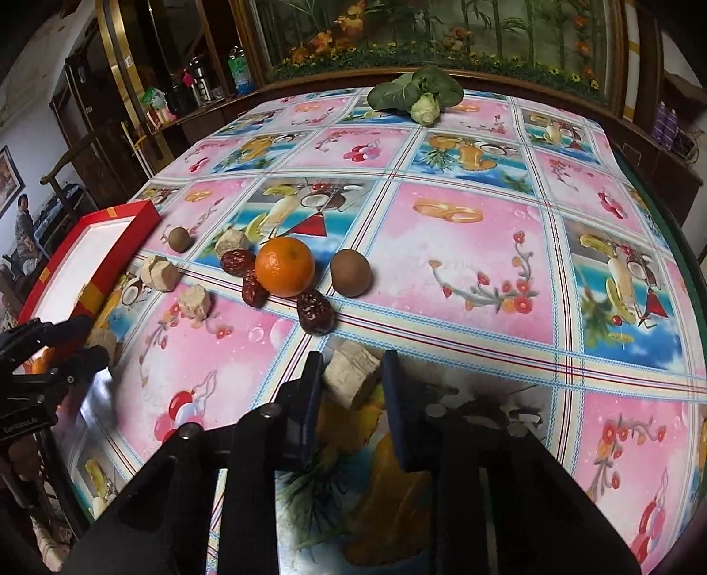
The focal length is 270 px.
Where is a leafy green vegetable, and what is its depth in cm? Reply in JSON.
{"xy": [417, 94], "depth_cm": 28.7}
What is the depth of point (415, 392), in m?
0.089
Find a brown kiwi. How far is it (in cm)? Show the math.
Location: (351, 271)
Endpoints: (345, 249), (357, 297)
Apparent span = √((357 - 345)² + (297 - 249)²) = 49 px
Real span ≈ 2.7 cm
Depth = focal length × real span / apparent span = 270 × 2.7 / 49 = 14.9 cm
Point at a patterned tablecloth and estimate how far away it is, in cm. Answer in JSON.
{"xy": [464, 274], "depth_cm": 15.3}
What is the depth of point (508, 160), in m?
0.234
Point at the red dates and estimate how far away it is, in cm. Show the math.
Location: (315, 311)
Endpoints: (302, 294), (327, 333)
Apparent span = √((327 - 302)² + (333 - 294)²) = 46 px
Real span ≈ 2.4 cm
Depth = focal length × real span / apparent span = 270 × 2.4 / 46 = 14.1 cm
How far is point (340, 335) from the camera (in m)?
0.142
